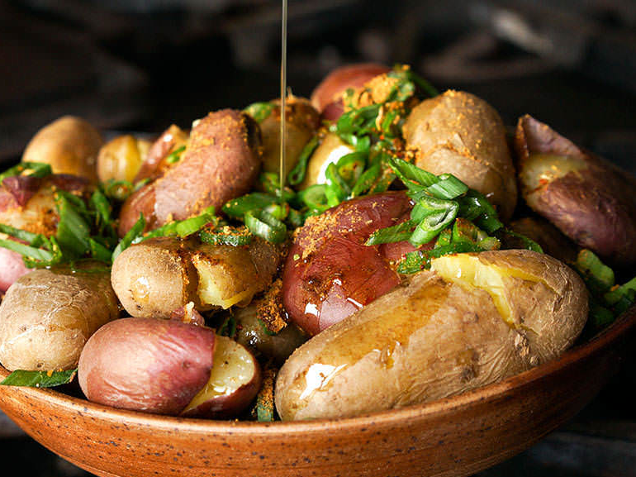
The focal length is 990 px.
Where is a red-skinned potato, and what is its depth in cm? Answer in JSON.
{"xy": [342, 261], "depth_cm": 30.2}
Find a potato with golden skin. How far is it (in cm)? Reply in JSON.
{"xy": [439, 337], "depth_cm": 27.5}
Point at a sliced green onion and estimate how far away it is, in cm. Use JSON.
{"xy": [39, 378], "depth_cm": 30.0}
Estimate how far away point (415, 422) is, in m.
0.27
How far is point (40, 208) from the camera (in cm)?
35.9
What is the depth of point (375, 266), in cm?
30.2
